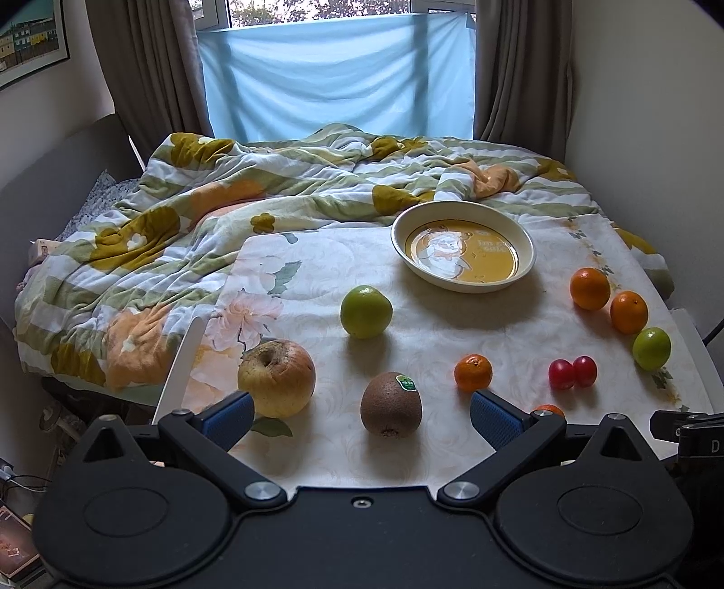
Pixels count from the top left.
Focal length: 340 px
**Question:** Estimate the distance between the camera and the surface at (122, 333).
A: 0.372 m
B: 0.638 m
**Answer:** B

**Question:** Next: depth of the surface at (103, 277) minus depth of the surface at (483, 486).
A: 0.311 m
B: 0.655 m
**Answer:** B

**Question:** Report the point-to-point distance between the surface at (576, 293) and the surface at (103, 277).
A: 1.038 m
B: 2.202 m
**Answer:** A

